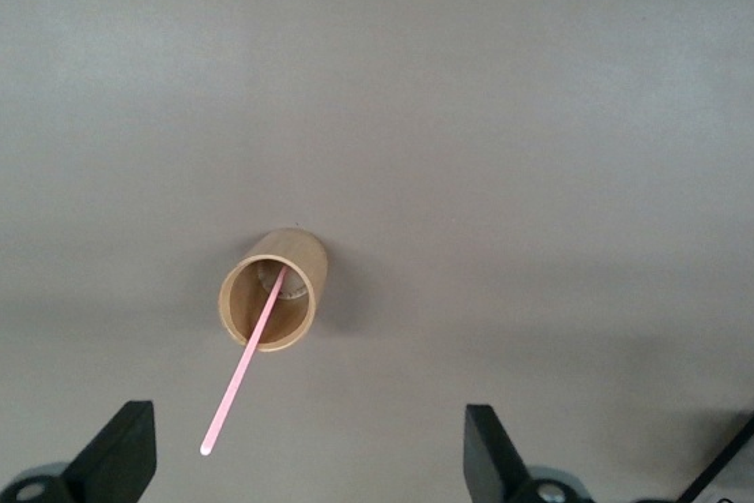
### Which of the image's two halves, left or right, should you print if you want the chopstick located at 240,372 out of the print?
Right

### If this photo were rotated 180 degrees, which would then sit nearer the bottom edge, the cup located at 300,252 or the chopstick located at 240,372?
The cup

### If this photo were mirrored side-to-side, on which side of centre would the chopstick located at 240,372 be: right or left?
Right

